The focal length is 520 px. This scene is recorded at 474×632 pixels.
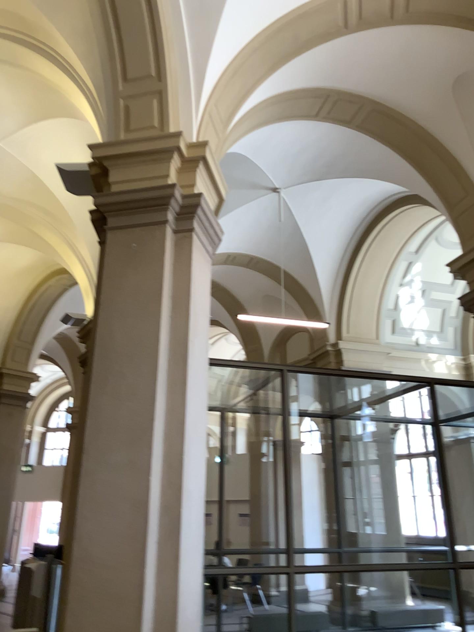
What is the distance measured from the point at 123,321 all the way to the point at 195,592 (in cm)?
205

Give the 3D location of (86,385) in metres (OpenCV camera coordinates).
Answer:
(-1.18, 0.55, 4.07)

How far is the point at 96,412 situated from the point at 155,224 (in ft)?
5.32

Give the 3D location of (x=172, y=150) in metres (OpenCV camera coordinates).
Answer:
(-0.58, -1.45, 4.62)

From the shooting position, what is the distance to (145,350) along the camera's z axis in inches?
158

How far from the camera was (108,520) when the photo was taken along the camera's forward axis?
3.62 m

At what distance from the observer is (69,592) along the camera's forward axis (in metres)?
3.55

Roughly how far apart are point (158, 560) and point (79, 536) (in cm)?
57

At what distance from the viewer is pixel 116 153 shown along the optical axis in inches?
183

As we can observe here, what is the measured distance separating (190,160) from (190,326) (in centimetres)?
152

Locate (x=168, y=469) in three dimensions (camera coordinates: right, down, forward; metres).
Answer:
(-0.51, 1.13, 3.81)

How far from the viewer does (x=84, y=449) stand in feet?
12.7

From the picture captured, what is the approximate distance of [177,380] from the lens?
4070 mm

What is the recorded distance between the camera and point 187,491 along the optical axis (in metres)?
3.80

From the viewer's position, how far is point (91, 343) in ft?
13.8

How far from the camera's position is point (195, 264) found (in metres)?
4.59
